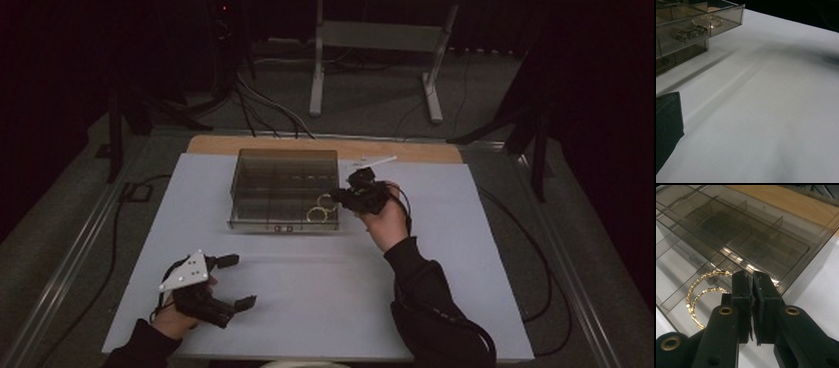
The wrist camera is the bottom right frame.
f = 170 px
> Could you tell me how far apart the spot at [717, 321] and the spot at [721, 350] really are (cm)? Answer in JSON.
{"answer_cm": 1.5}
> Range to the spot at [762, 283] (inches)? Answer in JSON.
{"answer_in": 3.6}
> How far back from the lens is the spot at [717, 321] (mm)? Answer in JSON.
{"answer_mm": 64}
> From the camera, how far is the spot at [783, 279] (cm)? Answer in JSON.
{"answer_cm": 13.5}
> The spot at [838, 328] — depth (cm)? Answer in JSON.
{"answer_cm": 21.6}
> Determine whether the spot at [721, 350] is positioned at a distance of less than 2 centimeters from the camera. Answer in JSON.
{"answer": false}
